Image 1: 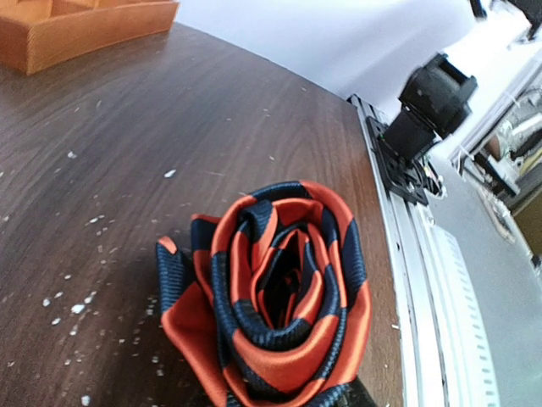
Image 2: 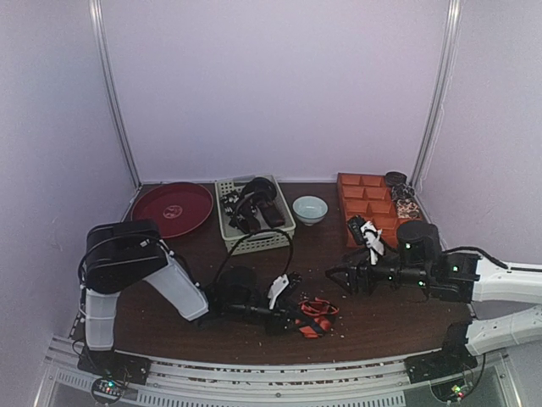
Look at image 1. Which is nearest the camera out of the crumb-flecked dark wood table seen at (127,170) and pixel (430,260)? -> The crumb-flecked dark wood table seen at (127,170), I think.
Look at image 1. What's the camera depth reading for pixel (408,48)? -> Around 443 millimeters.
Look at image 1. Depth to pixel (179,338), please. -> It's roughly 65 millimeters from the lens.
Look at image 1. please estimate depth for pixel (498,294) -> Approximately 279 millimeters.
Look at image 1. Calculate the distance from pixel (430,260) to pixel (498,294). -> The distance is about 147 millimeters.
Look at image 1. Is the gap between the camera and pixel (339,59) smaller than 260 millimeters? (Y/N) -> N
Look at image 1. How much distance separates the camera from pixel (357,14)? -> 409 millimeters or so.
